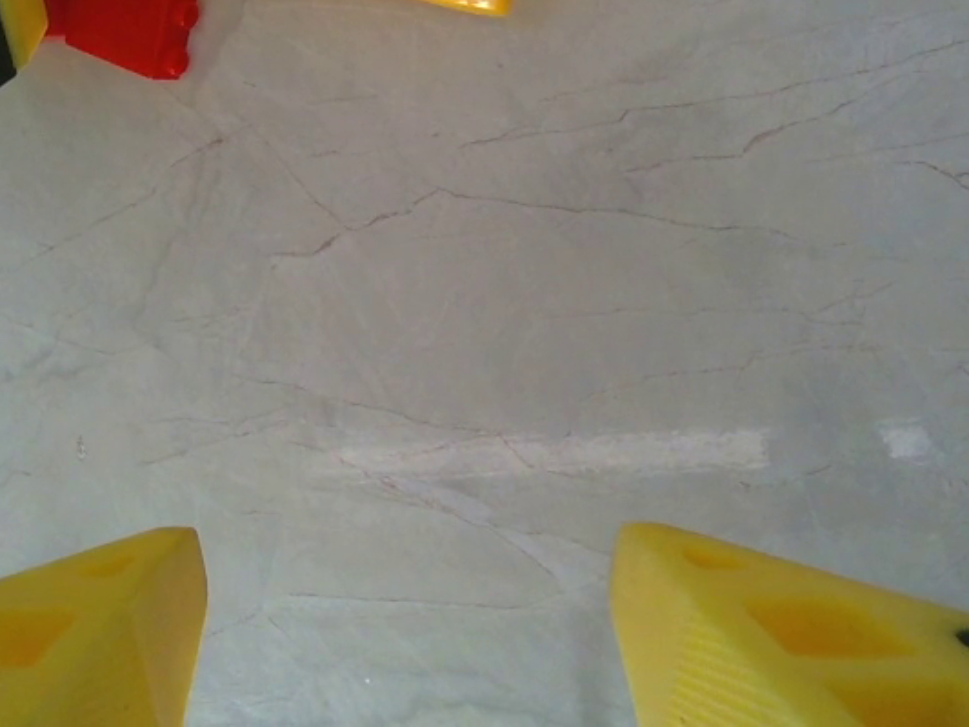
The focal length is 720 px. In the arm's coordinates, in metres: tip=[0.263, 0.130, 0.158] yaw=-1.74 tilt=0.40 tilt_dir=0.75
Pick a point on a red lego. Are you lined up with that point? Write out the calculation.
Red lego: pixel (133, 19)
Going straight down, the gripper lands at: (550, 306)
Error right in the picture ≈ -0.137 m
Error up in the picture ≈ 0.094 m
Picture right, in the arm's axes = (cos(yaw), sin(yaw)) = (cos(-1.74), sin(-1.74)) = (-0.168, -0.986)
Picture up, in the arm's axes = (-sin(yaw), cos(yaw)) = (0.986, -0.168)
Move = error right × picture right + error up × picture up = -0.137 × (-0.168, -0.986) + 0.094 × (0.986, -0.168) = (0.116, 0.119) m
Goal = tip + move = (0.263, 0.130) + (0.116, 0.119) = (0.379, 0.249) m
Distance to move = √(0.116² + 0.119²) = 0.166 m
Lined up (within 0.02 m)? 0.166 ≥ 0.02, so no
